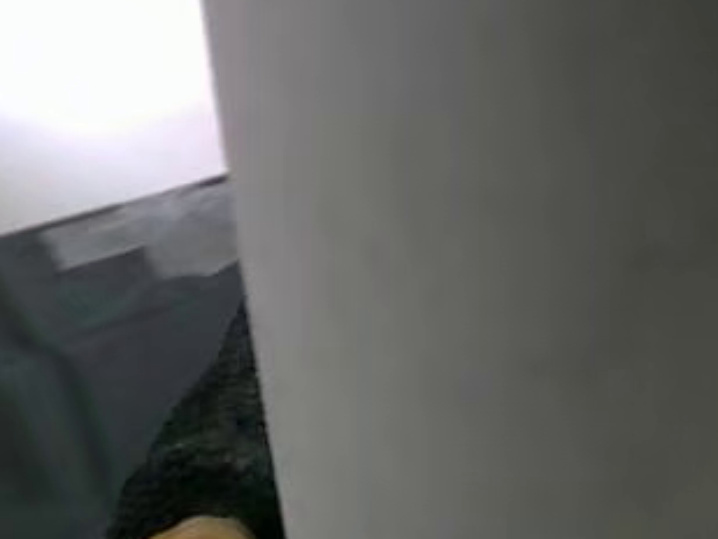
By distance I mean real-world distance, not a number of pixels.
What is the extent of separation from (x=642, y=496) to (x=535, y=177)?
0.067ft

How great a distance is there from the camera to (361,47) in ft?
0.15

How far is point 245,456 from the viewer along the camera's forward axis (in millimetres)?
69

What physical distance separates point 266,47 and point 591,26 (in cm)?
1.9

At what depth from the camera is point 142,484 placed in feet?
0.23

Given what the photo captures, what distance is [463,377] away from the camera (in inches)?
2.06

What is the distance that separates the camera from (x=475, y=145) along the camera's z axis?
0.150 ft

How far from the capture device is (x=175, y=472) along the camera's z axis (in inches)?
2.69

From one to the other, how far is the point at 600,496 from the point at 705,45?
0.03 metres

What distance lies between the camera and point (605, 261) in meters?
0.05

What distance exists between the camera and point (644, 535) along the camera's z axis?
5.5 centimetres

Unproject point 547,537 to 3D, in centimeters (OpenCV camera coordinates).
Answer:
(1.1, 1.6, 5.6)

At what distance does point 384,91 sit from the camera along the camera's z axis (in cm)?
4.7

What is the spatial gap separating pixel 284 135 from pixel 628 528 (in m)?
0.03

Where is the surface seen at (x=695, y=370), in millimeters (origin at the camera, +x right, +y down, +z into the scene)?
(18, 5, 48)

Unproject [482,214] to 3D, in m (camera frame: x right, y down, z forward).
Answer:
(0.006, -0.003, 0.047)
